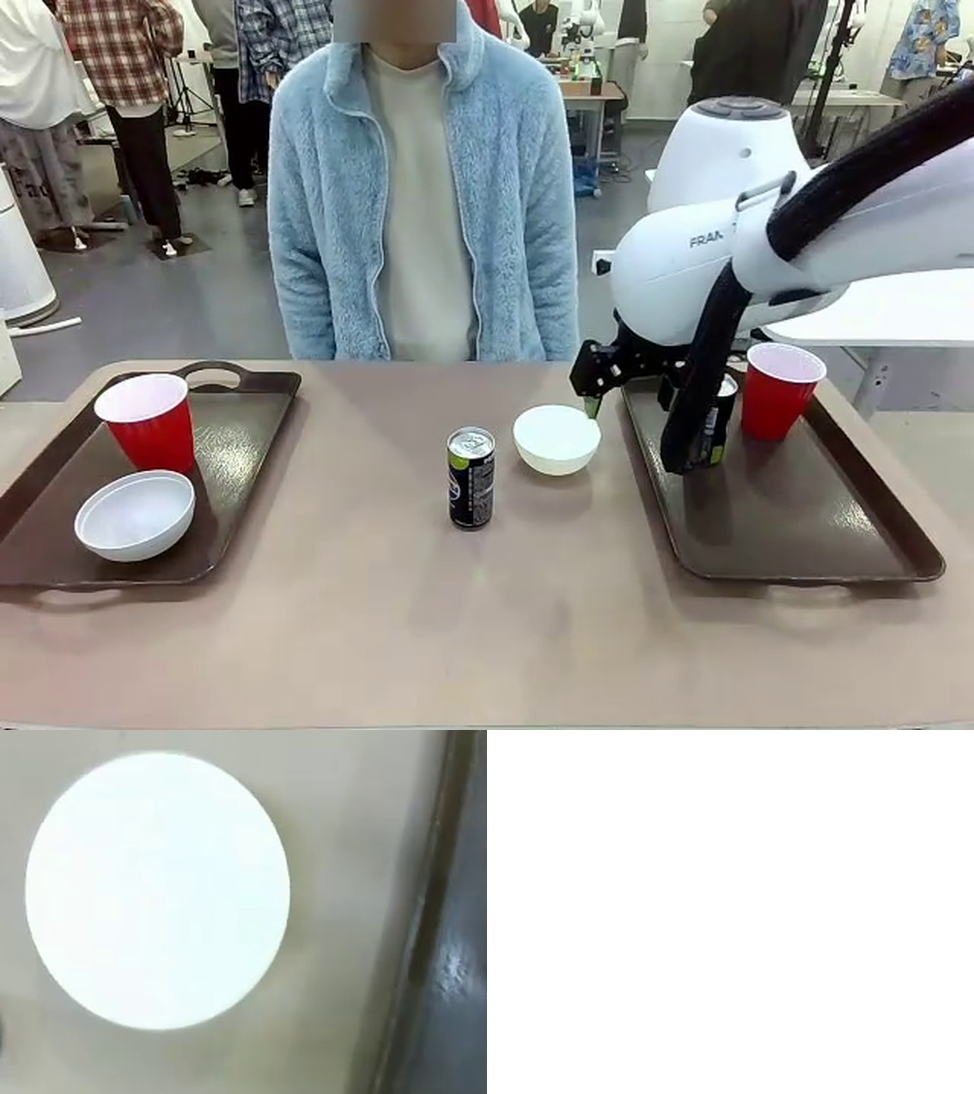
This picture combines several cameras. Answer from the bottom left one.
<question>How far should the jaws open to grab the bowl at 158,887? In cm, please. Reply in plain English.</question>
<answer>Roughly 11.4 centimeters.</answer>
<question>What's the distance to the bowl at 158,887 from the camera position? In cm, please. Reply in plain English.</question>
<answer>21.7 centimeters.</answer>
